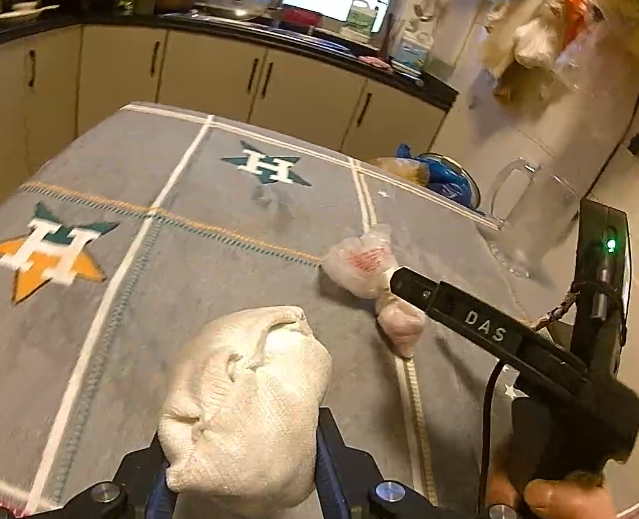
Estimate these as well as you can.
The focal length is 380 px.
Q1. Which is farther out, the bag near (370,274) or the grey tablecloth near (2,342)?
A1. That would be the bag.

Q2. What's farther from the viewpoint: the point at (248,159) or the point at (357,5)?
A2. The point at (357,5), I'd say.

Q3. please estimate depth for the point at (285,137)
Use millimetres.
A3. 544 millimeters, roughly.

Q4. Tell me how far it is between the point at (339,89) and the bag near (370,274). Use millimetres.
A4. roughly 1231 millimeters

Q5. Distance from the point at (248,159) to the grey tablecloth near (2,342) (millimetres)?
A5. 339 millimeters or so.

